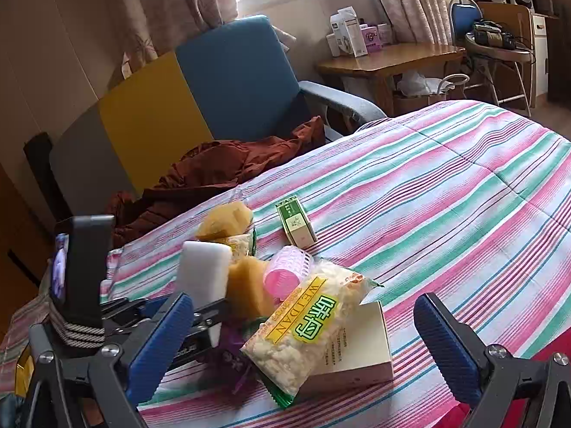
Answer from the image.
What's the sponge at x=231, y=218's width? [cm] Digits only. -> 7.8
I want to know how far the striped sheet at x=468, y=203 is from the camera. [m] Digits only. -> 0.279
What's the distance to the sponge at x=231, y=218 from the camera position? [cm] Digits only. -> 34.7
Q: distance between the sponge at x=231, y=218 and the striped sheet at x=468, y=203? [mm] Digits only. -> 307
